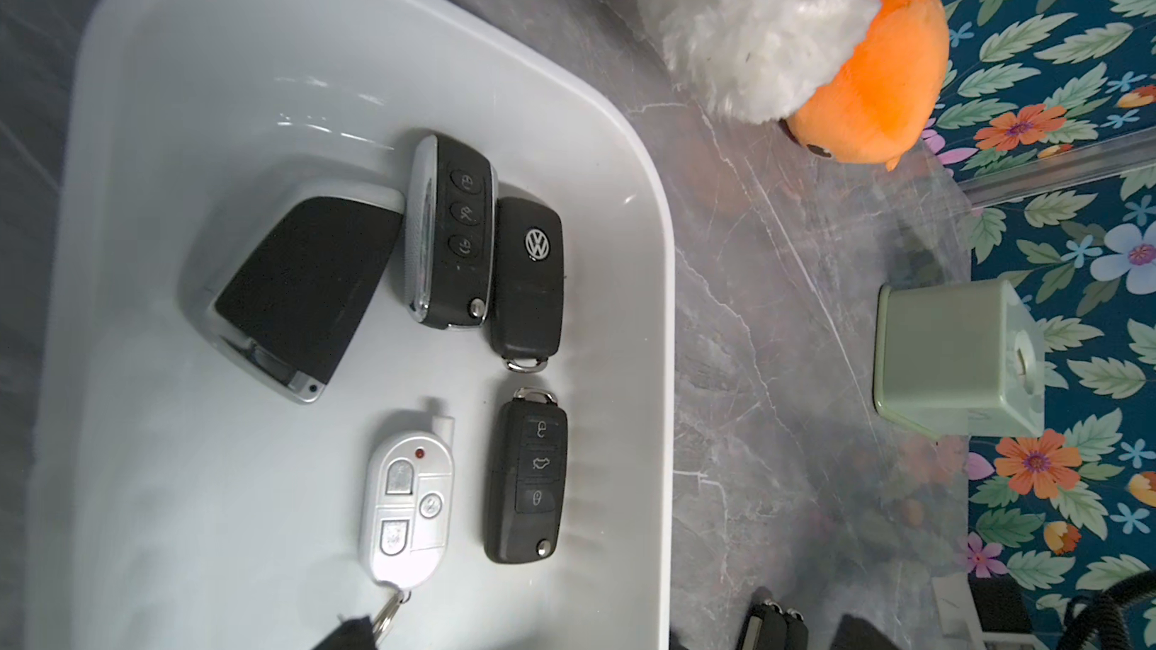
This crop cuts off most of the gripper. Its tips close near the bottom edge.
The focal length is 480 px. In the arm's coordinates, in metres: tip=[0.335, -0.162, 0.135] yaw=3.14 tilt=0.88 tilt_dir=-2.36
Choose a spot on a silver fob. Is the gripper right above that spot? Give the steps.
Silver fob: at (406, 505)
Going straight down, the gripper lands at: (425, 543)
Error right in the picture ≈ -0.008 m
Error up in the picture ≈ 0.014 m
Picture right, in the arm's axes = (cos(yaw), sin(yaw)) = (cos(3.14), sin(3.14)) = (-1.000, 0.002)
Picture up, in the arm's axes = (-sin(yaw), cos(yaw)) = (-0.002, -1.000)
Move = error right · picture right + error up · picture up = -0.008 · (-1.000, 0.002) + 0.014 · (-0.002, -1.000) = (0.008, -0.014) m
New position = tip + move = (0.335, -0.162) + (0.008, -0.014) = (0.343, -0.176) m
Length of the move = √(0.008² + (-0.014)²) = 0.016 m
Lined up (within 0.02 m)? 0.016 < 0.02, so yes
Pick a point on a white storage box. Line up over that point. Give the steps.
White storage box: at (325, 56)
Going straight down, the gripper lands at: (425, 543)
Error right in the picture ≈ -0.046 m
Error up in the picture ≈ 0.138 m
Picture right, in the arm's axes = (cos(yaw), sin(yaw)) = (cos(3.14), sin(3.14)) = (-1.000, 0.002)
Picture up, in the arm's axes = (-sin(yaw), cos(yaw)) = (-0.002, -1.000)
Move = error right · picture right + error up · picture up = -0.046 · (-1.000, 0.002) + 0.138 · (-0.002, -1.000) = (0.046, -0.138) m
New position = tip + move = (0.335, -0.162) + (0.046, -0.138) = (0.381, -0.300) m
Length of the move = √(0.046² + (-0.138)²) = 0.145 m
Lined up to begin with (within 0.02 m)? 0.145 ≥ 0.02, so no
